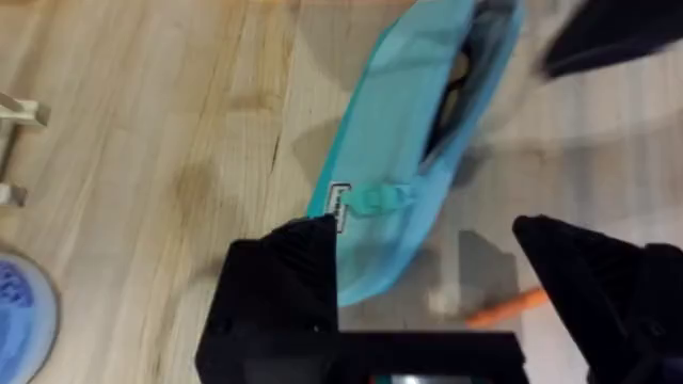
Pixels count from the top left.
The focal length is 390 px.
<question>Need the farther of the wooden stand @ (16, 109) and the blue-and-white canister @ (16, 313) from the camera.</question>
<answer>The wooden stand</answer>
